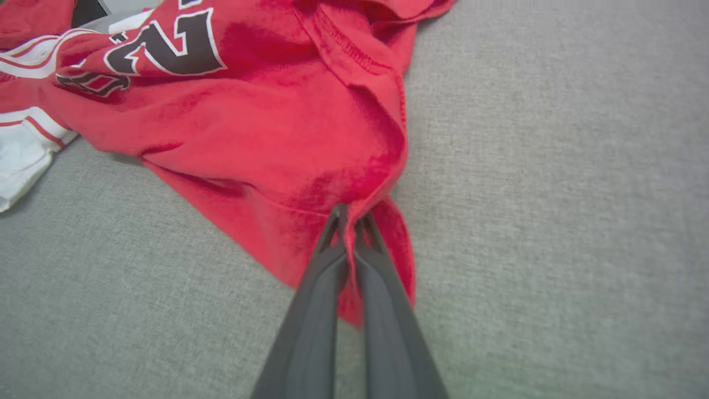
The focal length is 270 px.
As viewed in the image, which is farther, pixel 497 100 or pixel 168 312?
pixel 497 100

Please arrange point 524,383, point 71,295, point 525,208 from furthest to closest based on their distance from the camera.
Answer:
point 71,295
point 525,208
point 524,383

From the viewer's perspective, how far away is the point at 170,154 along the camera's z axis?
0.146 m

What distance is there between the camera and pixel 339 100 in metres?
0.130

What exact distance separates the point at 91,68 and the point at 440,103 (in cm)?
22.4

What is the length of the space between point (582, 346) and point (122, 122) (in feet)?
0.801

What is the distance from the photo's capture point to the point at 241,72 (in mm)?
174

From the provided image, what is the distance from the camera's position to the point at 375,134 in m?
0.117

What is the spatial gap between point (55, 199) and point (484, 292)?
24.6 centimetres

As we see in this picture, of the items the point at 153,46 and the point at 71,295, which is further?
the point at 153,46

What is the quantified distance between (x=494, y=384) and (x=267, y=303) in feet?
0.272

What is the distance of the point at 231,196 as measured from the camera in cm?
13.4

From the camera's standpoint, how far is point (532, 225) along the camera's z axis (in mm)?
103

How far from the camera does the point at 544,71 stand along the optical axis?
0.146 m

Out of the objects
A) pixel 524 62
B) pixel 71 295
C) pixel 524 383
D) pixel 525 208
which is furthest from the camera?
pixel 524 62

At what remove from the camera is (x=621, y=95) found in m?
0.130

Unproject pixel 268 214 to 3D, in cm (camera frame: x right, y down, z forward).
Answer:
(-3.5, 0.8, 11.3)

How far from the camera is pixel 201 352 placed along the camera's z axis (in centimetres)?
10.3

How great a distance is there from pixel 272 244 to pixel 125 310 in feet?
0.251

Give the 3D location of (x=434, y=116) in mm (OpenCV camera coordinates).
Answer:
(42, -41, 139)

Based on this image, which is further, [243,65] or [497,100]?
[243,65]

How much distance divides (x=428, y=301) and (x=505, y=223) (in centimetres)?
4.3

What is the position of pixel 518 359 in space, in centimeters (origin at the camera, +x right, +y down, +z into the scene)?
(5.2, 5.2, 8.3)
